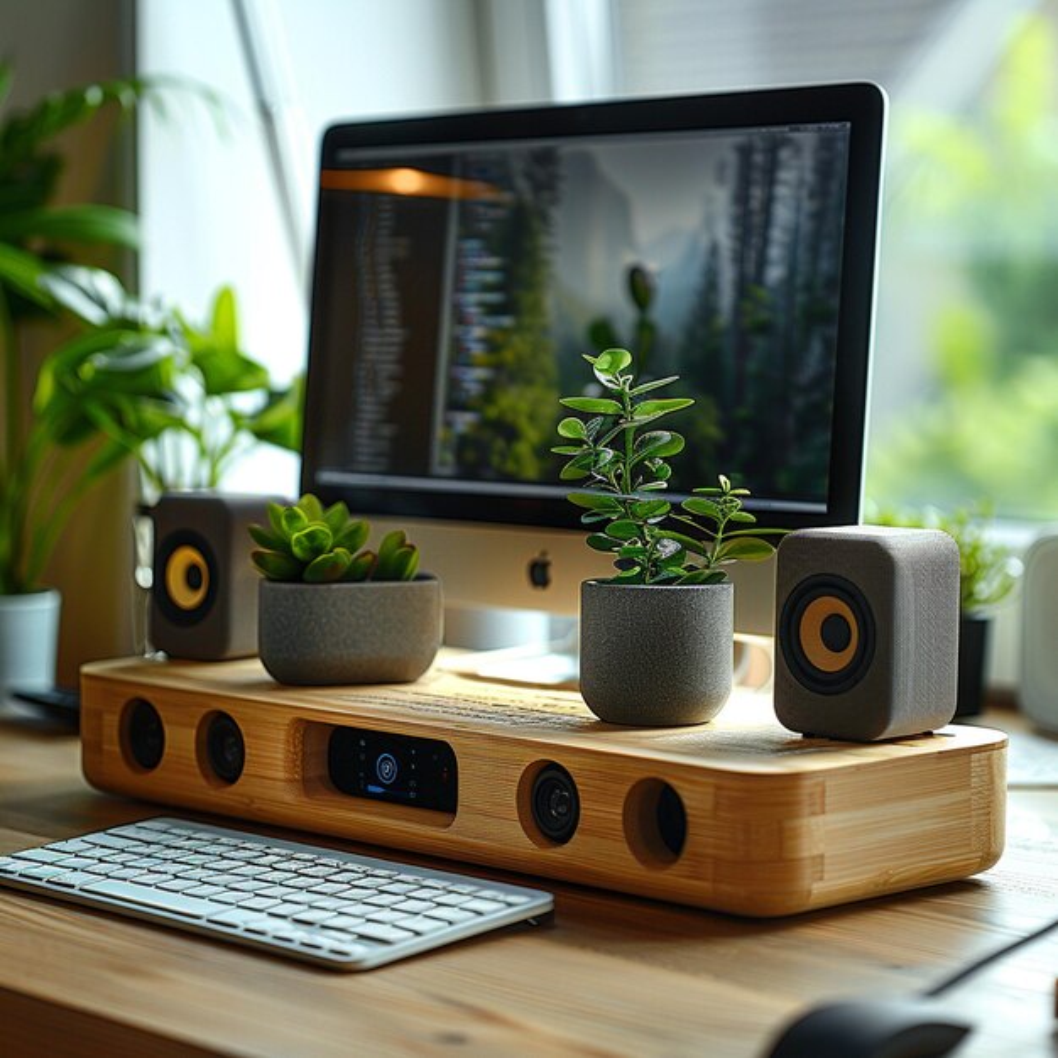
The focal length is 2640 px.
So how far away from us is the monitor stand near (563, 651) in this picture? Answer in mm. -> 1990
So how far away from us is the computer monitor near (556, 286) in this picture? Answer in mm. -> 1849
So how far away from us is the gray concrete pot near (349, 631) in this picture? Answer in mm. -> 1707
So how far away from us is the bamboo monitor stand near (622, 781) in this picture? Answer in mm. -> 1509
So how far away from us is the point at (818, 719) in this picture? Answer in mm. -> 1545
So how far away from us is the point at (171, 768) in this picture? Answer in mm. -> 1723
